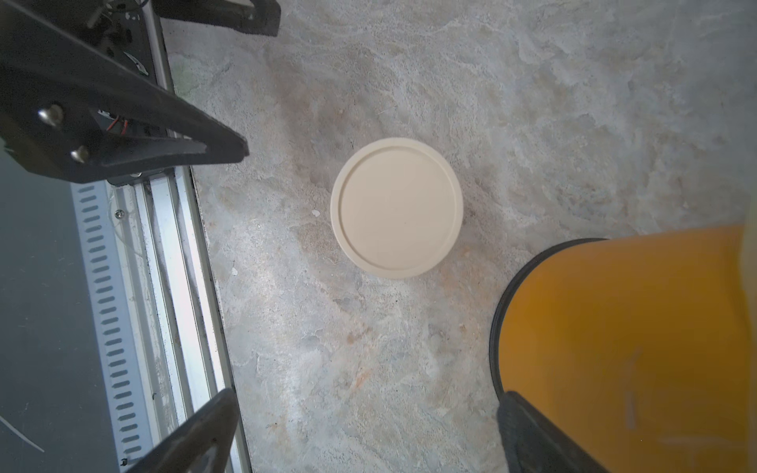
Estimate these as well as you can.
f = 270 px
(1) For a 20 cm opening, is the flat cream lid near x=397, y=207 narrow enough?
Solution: yes
